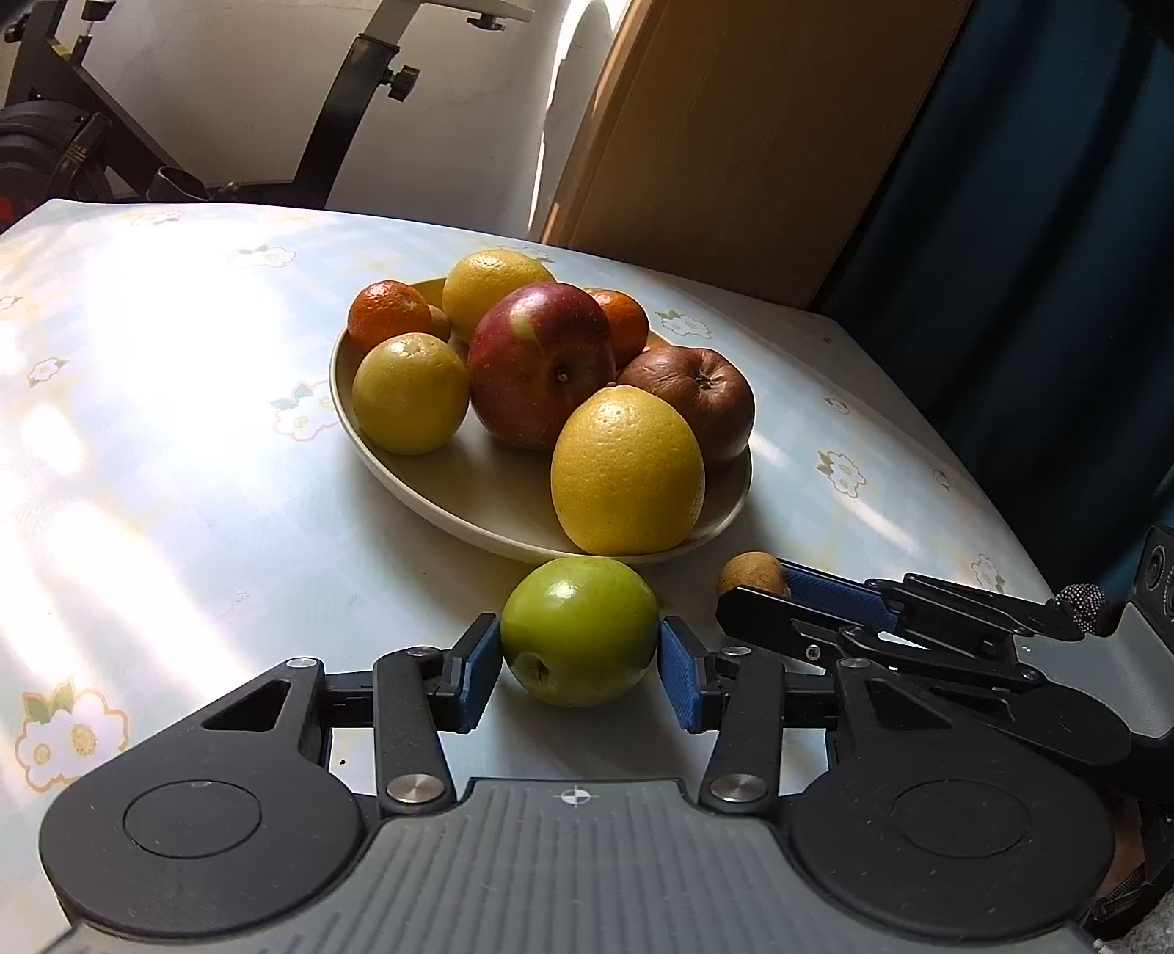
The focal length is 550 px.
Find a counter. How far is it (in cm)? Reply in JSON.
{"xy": [184, 478], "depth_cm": 17.1}
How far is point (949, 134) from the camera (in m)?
0.402
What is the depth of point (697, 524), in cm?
22.1
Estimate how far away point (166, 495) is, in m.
0.163
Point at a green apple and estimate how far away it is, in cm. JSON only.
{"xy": [580, 641], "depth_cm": 12.9}
